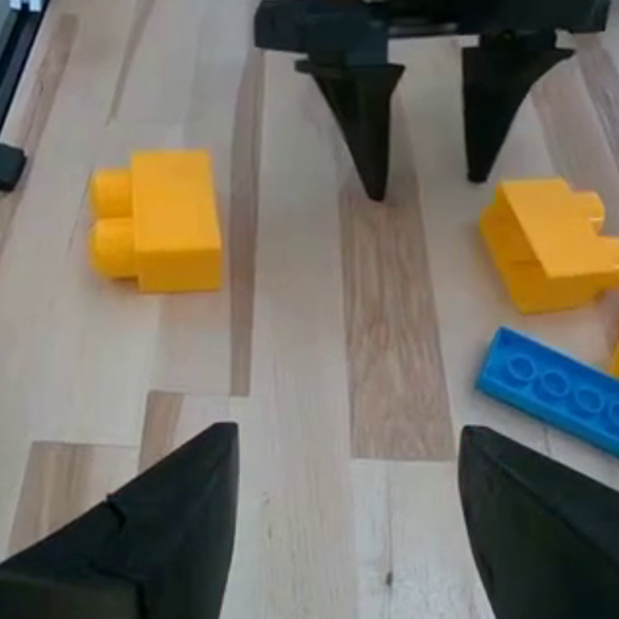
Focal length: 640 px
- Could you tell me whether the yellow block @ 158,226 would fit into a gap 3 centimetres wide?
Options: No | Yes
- No
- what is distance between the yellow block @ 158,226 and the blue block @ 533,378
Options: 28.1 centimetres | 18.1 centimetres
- 18.1 centimetres
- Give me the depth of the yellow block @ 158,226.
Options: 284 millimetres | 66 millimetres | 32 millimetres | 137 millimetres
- 284 millimetres
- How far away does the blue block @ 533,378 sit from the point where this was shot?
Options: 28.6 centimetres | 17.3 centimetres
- 28.6 centimetres
